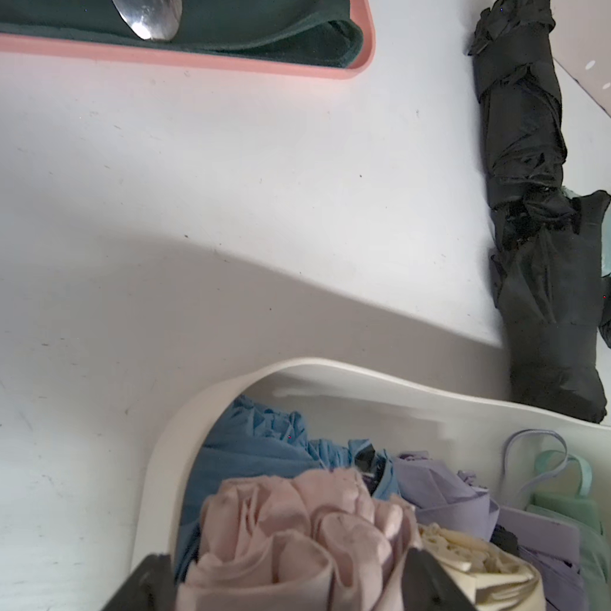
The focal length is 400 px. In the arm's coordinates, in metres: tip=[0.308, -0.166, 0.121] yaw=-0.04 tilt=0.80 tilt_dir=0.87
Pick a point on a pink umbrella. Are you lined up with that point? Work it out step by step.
Pink umbrella: pixel (282, 584)
Where the gripper would land, going straight down: (235, 532)
Error right in the picture ≈ 0.005 m
Error up in the picture ≈ -0.010 m
Picture right, in the arm's axes = (cos(yaw), sin(yaw)) = (cos(-0.04), sin(-0.04)) = (0.999, -0.040)
Picture up, in the arm's axes = (-sin(yaw), cos(yaw)) = (0.040, 0.999)
Move = error right * picture right + error up * picture up = 0.005 * (0.999, -0.040) + (-0.010) * (0.040, 0.999) = (0.005, -0.010) m
New position = tip + move = (0.308, -0.166) + (0.005, -0.010) = (0.313, -0.176) m
Length of the move = sqrt(0.005^2 + (-0.010)^2) = 0.011 m
Lined up (within 0.02 m)? 0.011 < 0.02, so yes
